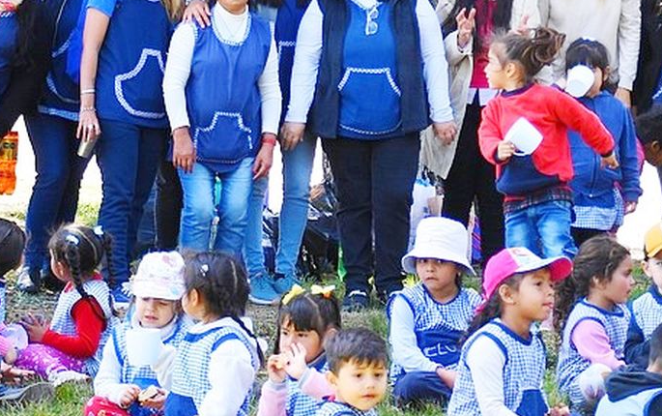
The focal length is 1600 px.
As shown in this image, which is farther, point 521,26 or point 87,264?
point 521,26

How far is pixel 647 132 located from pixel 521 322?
2.32 meters

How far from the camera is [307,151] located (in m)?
7.61

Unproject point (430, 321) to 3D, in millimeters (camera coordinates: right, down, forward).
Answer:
(364, 414, 5844)

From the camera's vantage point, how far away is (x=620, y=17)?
7454 mm

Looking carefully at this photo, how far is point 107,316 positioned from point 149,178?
1.39m

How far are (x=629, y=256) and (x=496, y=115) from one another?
136cm

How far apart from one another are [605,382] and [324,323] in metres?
0.88

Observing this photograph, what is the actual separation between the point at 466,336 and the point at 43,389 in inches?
61.1

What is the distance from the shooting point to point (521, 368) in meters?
5.05

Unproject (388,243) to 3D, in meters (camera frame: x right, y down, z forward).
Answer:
(0.26, 0.16, 7.40)

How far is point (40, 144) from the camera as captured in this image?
7665mm

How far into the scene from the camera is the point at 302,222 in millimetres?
7679

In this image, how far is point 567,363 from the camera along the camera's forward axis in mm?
5625

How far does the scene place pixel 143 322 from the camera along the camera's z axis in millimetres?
5388

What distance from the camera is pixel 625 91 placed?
7.41 meters

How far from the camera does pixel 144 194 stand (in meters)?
7.56

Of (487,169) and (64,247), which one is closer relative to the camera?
(64,247)

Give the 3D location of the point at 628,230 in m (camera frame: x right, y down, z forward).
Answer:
(1.97, 0.15, 10.53)

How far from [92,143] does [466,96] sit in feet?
5.87

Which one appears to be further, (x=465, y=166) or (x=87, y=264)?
(x=465, y=166)
